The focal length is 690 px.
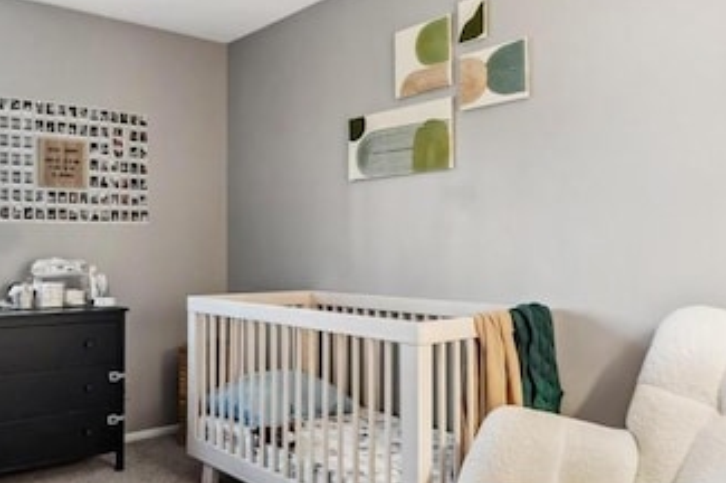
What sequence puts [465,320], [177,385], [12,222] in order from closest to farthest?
1. [465,320]
2. [12,222]
3. [177,385]

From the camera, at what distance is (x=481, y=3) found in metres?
2.82

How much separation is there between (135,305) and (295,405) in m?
1.56

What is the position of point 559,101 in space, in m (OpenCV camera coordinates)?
(0.68, -0.50, 2.61)

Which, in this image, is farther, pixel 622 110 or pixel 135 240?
pixel 135 240

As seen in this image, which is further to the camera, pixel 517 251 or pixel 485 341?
pixel 517 251

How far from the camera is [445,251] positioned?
2.99m

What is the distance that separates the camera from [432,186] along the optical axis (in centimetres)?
303

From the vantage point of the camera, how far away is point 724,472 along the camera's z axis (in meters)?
1.83

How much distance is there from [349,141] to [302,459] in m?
1.57

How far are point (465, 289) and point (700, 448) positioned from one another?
1132 millimetres

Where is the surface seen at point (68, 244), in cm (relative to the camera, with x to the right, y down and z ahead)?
(-154, 2, 343)

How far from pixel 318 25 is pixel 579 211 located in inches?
67.6

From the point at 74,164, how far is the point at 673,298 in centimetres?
277

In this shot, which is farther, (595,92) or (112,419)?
(112,419)

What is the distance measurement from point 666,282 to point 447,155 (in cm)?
99

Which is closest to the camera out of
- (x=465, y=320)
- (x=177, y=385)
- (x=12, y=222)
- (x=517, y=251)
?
(x=465, y=320)

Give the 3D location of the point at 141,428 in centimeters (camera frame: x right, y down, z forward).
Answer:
(-124, 104, 372)

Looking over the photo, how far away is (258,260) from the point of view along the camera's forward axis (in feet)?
12.9

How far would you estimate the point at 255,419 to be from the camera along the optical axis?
2.66 m

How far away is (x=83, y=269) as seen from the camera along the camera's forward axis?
336 cm

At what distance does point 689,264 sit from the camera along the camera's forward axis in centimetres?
229

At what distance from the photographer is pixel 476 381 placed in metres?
2.30
